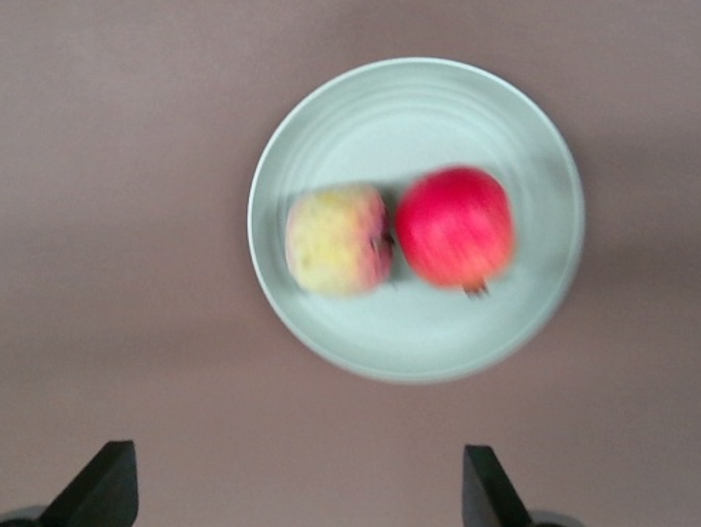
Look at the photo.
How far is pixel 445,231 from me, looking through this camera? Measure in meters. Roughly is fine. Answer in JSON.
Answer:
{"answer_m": 0.33}
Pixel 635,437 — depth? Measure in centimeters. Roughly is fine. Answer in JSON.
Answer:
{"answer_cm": 43}
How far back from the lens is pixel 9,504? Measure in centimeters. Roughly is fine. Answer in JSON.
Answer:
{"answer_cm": 51}
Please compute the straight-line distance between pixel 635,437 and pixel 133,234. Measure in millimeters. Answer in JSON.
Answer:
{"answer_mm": 419}
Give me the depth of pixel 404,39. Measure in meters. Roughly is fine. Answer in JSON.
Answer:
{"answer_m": 0.36}
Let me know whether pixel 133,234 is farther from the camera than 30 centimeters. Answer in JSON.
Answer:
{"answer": true}
